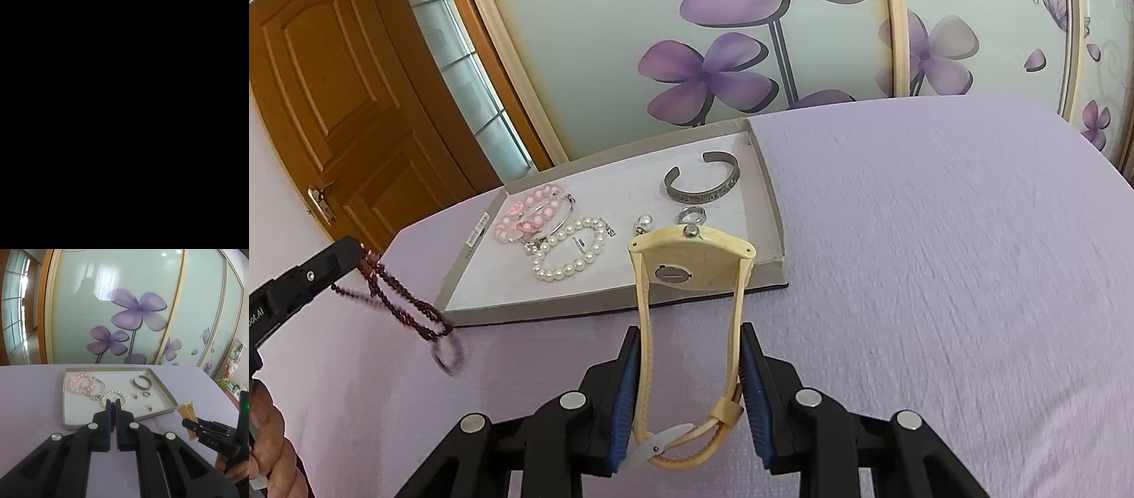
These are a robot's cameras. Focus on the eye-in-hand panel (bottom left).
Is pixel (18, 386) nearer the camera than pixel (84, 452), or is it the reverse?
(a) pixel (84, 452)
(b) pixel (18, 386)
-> (a)
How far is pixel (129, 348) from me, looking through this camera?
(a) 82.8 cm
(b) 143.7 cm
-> (a)
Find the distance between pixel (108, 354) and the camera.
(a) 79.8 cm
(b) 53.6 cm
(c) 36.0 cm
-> (a)
